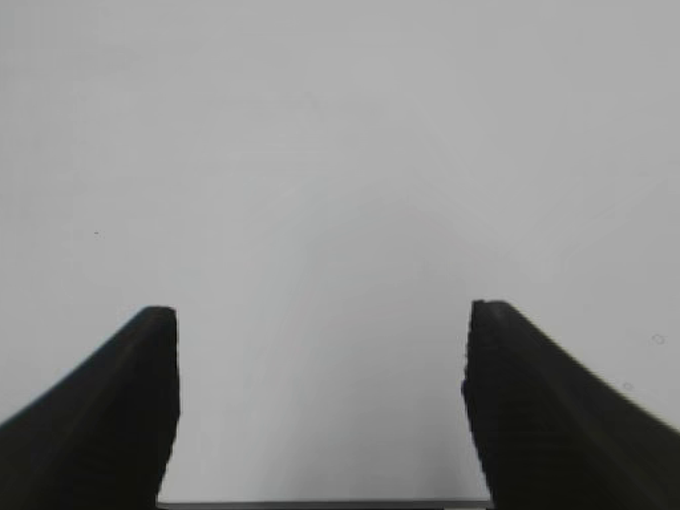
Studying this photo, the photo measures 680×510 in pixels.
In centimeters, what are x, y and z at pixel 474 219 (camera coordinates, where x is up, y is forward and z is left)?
(2.3, 43.0, -8.9)

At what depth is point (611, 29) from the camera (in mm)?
535

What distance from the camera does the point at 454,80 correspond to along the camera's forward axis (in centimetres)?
50.0

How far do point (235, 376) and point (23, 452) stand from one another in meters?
0.299

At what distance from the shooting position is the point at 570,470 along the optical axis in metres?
0.080

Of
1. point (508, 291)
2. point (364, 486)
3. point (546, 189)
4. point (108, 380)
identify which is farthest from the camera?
point (546, 189)

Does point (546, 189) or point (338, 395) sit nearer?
point (338, 395)

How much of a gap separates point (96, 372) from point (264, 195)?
34.9cm

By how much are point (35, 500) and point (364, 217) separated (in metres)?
0.369

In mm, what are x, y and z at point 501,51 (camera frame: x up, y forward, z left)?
(164, 519, -130)

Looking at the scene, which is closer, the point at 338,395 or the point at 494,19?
the point at 338,395

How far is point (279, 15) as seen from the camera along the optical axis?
1.763 feet

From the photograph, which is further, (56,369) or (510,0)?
(510,0)

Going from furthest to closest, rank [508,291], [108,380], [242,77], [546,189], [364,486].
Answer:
[242,77] → [546,189] → [508,291] → [364,486] → [108,380]

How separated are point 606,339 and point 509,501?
31.1 centimetres

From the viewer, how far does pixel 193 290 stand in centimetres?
39.8

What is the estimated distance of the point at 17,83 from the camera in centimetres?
48.8

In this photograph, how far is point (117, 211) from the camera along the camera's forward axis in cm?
42.7

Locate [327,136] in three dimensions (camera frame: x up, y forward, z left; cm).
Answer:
(8.6, 46.7, 0.9)

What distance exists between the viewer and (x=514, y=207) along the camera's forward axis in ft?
1.430

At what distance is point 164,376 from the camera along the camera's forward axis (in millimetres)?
111

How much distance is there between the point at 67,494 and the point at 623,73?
0.528 meters

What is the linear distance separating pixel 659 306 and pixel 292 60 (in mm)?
313
